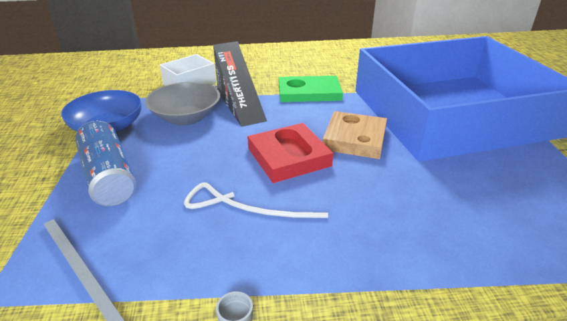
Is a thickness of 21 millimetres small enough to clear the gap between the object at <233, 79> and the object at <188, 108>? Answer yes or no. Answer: no
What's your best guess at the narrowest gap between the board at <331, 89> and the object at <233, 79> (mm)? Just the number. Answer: 45
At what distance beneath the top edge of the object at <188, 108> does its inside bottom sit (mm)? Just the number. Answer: 31
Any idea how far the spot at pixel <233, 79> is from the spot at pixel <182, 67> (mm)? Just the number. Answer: 161
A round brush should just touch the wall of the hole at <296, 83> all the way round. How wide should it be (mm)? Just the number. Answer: 35
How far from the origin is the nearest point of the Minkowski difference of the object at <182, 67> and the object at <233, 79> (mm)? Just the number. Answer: 36
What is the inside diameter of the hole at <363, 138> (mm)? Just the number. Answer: 19
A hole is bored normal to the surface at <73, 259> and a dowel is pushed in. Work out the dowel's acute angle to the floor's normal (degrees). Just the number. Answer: 0
